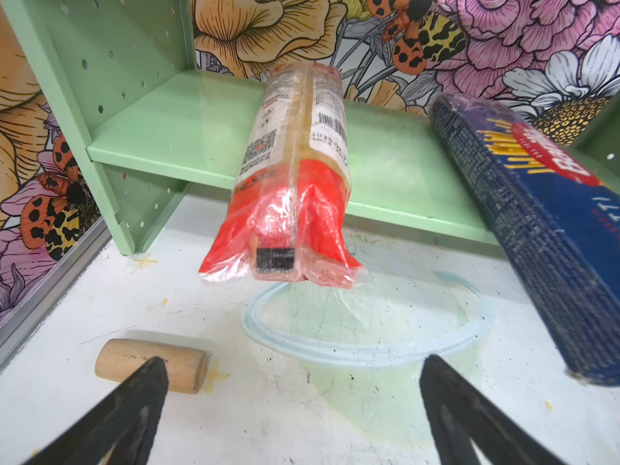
<question>how far is the shelf @ (x=182, y=132) from the blue box @ (x=560, y=250) in real life</question>
<answer>Around 259 mm.</answer>
<question>Could you estimate how far the table @ (x=295, y=423) is from the camera?</question>
<answer>Around 203 mm.</answer>
<question>closest to cam between the red-ended bag @ (x=295, y=189) and the short wooden peg @ (x=186, y=364)?</question>
<answer>The red-ended bag.</answer>
<question>How far apart, point to point, are the red-ended bag @ (x=295, y=189) and the table @ (x=295, y=423)?</question>
<answer>Around 178 mm.</answer>
<question>Is the blue box @ (x=560, y=250) nearer to the point the photo was taken from than the shelf @ (x=182, y=132)? Yes or no?</question>
<answer>Yes.</answer>
